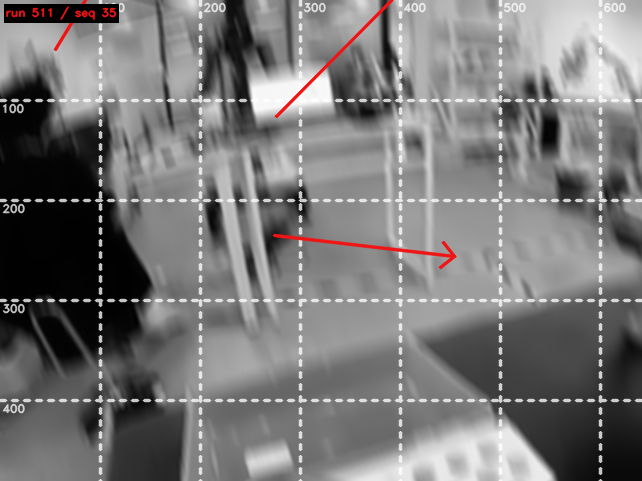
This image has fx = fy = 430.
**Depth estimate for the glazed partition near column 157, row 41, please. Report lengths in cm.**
It's 484 centimetres away.

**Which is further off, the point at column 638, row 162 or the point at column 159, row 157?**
Looks like the point at column 638, row 162.

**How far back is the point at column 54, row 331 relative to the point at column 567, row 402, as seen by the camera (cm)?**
79 centimetres.

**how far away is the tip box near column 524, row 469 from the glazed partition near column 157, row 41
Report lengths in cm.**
Roughly 585 centimetres in a straight line.

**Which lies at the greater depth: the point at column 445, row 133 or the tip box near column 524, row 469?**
Looks like the point at column 445, row 133.

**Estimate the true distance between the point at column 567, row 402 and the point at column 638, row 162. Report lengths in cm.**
~300 centimetres

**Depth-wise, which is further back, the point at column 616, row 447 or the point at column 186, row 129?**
It's the point at column 186, row 129.

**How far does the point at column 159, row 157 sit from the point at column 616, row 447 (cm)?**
I'd say 155 centimetres.

